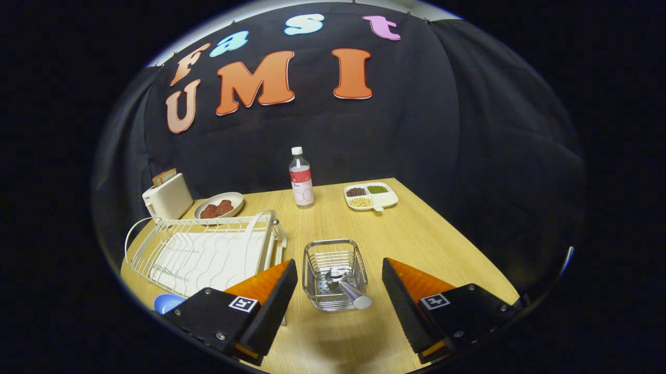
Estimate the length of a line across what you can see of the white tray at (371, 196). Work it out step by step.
Physical size ≈ 15.0 cm
Opposite edges: (345, 199), (396, 195)
Apparent size = sqrt((396 - 345)^2 + (199 - 195)^2) = 51 px
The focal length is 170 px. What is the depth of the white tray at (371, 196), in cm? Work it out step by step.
Distance from the camera = focal length * physical size / apparent size = 170 * 15.0 / 51 = 50.0 cm
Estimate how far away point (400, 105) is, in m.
0.57
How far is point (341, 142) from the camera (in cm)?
63.3
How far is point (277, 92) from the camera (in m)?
0.51
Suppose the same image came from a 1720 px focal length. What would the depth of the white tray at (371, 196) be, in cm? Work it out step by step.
Distance from the camera = focal length * physical size / apparent size = 1720 * 15.0 / 51 = 505.9 cm
